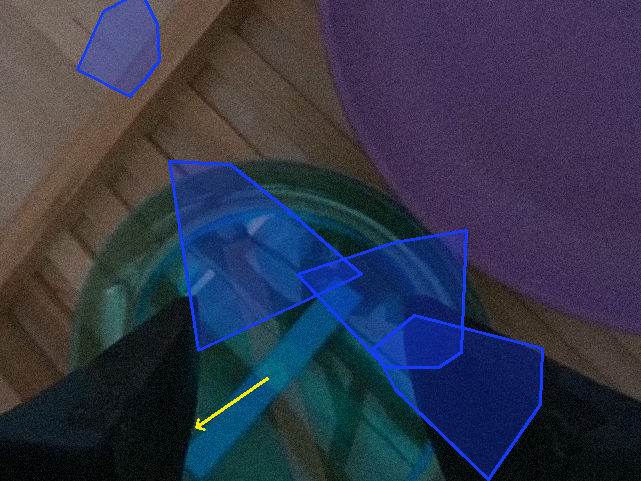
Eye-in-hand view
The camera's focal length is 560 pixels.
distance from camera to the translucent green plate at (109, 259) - 20.7 centimeters
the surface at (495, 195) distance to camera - 16.8 centimeters
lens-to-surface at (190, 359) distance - 9.1 centimeters
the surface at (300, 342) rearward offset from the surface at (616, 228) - 2.9 centimeters
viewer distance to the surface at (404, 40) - 16.8 centimeters
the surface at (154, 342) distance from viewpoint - 8.0 centimeters
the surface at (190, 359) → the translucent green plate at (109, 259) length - 13.1 centimeters
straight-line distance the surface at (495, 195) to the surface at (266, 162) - 7.3 centimeters
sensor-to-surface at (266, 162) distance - 18.9 centimeters
